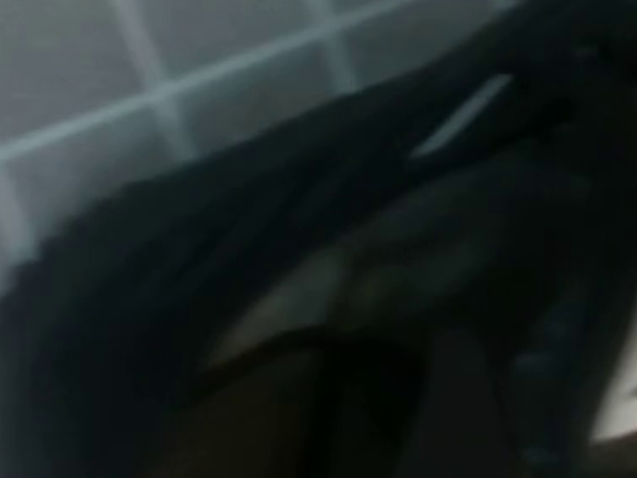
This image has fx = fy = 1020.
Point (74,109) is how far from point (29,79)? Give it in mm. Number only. 11
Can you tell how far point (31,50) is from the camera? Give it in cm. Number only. 21.8
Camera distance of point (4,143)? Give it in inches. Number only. 8.6
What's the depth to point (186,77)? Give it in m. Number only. 0.223
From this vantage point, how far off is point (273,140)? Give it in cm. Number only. 22.4
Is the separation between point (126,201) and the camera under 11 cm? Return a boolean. False
